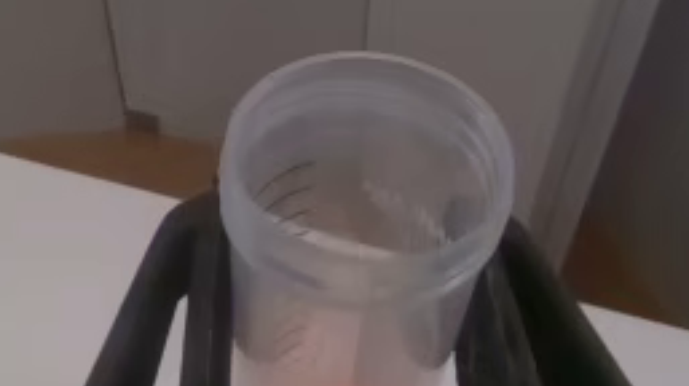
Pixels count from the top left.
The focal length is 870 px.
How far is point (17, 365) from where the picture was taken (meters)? 0.34 m
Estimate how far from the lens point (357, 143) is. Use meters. 0.13 m
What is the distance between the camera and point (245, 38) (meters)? 1.25 m
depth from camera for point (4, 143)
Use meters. 1.44 m
